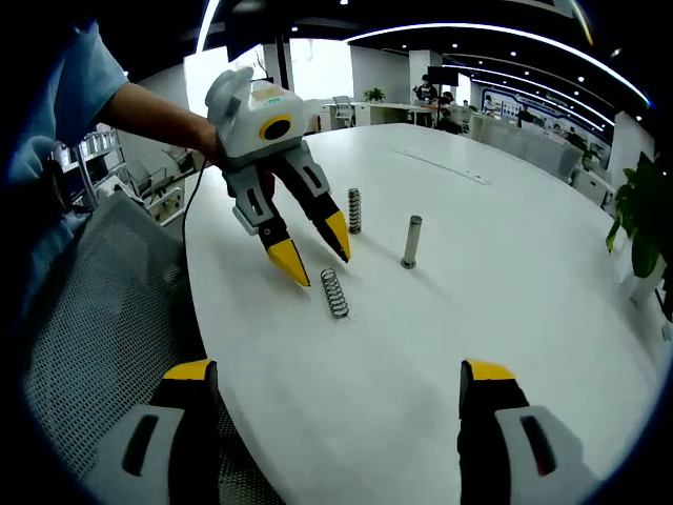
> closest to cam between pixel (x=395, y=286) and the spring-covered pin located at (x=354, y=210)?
pixel (x=395, y=286)
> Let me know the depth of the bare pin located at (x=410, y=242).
21.4 centimeters
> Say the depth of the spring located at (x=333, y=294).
20.1 centimeters
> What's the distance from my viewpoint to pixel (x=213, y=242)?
29.4 centimeters
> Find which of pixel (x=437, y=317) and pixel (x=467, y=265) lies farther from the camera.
pixel (x=467, y=265)
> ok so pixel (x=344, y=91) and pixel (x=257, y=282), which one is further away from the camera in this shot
pixel (x=344, y=91)
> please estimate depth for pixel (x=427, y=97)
293.3 centimeters
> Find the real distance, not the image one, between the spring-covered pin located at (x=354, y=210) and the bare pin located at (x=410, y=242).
8.4 centimeters
